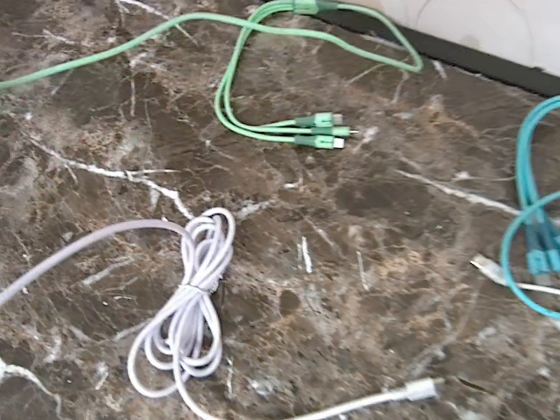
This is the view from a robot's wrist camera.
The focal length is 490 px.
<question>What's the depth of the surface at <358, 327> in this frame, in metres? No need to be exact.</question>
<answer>0.33 metres.</answer>
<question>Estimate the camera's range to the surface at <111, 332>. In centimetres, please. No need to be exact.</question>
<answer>36 centimetres.</answer>
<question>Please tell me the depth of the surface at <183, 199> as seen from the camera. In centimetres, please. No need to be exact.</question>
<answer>40 centimetres.</answer>
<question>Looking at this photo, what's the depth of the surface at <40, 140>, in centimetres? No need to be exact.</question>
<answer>46 centimetres.</answer>
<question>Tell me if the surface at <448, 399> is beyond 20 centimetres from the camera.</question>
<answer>Yes.</answer>
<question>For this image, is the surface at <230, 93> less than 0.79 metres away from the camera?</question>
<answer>Yes.</answer>
